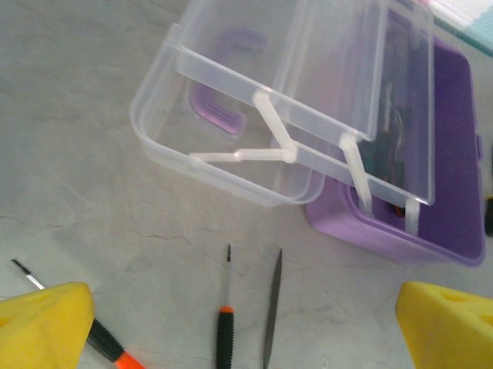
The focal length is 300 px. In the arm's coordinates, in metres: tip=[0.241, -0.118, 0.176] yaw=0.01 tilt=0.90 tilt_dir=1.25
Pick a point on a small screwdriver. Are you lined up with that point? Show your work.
Small screwdriver: at (226, 313)
Where the gripper would land, going straight down: (164, 304)
Gap right in the image ≈ 0.046 m
Gap up in the image ≈ -0.006 m
Image right, in the arm's axes = (cos(yaw), sin(yaw)) = (cos(0.01), sin(0.01)) = (1.000, 0.010)
Image up, in the arm's axes = (-sin(yaw), cos(yaw)) = (-0.010, 1.000)
Move = gap right * image right + gap up * image up = 0.046 * (1.000, 0.010) + (-0.006) * (-0.010, 1.000) = (0.046, -0.006) m
Goal = tip + move = (0.241, -0.118) + (0.046, -0.006) = (0.287, -0.124) m
Length of the move = sqrt(0.046^2 + (-0.006)^2) = 0.046 m
Lined up (within 0.02 m)? 0.046 >= 0.02, so no
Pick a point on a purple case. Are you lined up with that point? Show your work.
Purple case: at (451, 234)
Where the gripper would land, going straight down: (164, 304)
Gap right in the image ≈ 0.258 m
Gap up in the image ≈ 0.059 m
Image right, in the arm's axes = (cos(yaw), sin(yaw)) = (cos(0.01), sin(0.01)) = (1.000, 0.010)
Image up, in the arm's axes = (-sin(yaw), cos(yaw)) = (-0.010, 1.000)
Move = gap right * image right + gap up * image up = 0.258 * (1.000, 0.010) + 0.059 * (-0.010, 1.000) = (0.257, 0.062) m
Goal = tip + move = (0.241, -0.118) + (0.257, 0.062) = (0.498, -0.056) m
Length of the move = sqrt(0.257^2 + 0.062^2) = 0.264 m
Lined up (within 0.02 m)? 0.264 >= 0.02, so no
